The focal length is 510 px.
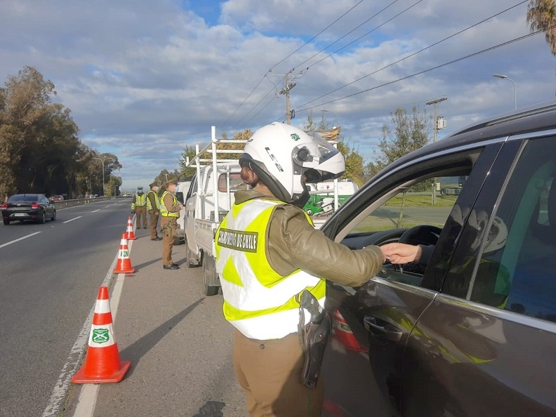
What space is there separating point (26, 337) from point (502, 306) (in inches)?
225

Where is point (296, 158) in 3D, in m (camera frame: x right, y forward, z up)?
(0.08, 2.24, 0.22)

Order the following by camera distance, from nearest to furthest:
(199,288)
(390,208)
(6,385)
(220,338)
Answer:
1. (390,208)
2. (6,385)
3. (220,338)
4. (199,288)

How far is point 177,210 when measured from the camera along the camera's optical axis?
10367 millimetres

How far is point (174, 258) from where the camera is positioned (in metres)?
12.4

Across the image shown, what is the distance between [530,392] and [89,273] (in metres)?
9.95

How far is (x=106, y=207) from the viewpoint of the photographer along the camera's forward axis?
4797 centimetres

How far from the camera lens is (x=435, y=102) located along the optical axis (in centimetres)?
1981

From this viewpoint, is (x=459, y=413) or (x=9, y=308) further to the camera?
(x=9, y=308)

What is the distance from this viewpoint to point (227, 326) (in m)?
6.30

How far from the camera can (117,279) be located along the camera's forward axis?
9.53m

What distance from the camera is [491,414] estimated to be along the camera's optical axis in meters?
1.46

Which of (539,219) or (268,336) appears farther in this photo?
(268,336)

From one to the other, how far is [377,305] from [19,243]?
16063 millimetres

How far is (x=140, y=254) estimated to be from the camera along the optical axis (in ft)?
42.9

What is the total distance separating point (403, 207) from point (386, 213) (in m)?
0.11

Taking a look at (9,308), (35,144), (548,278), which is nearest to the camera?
(548,278)

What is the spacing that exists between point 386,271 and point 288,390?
75 centimetres

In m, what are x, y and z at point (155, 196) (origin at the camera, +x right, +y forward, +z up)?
(-4.17, 17.20, 0.41)

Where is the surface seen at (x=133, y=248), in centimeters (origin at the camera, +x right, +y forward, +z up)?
(-416, 1451, -115)

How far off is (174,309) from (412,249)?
5.31m

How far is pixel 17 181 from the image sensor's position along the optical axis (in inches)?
2136

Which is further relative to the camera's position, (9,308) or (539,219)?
(9,308)
